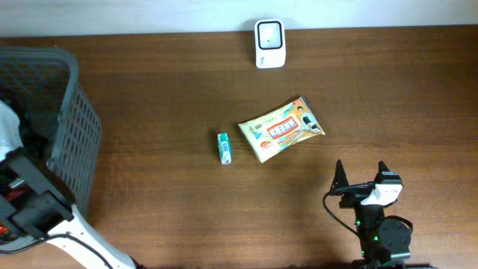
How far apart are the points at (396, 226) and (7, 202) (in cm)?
63.9
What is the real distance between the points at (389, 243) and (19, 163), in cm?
61.4
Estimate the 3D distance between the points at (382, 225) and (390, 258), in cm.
5.5
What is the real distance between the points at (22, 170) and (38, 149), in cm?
31.8
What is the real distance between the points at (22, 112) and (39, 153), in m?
0.139
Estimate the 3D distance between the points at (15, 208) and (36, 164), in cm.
7.2
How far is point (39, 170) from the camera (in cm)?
52.5
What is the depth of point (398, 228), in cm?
60.3
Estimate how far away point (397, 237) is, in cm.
59.5
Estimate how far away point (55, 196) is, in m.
0.541
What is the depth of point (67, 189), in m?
0.590
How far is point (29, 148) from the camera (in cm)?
76.5
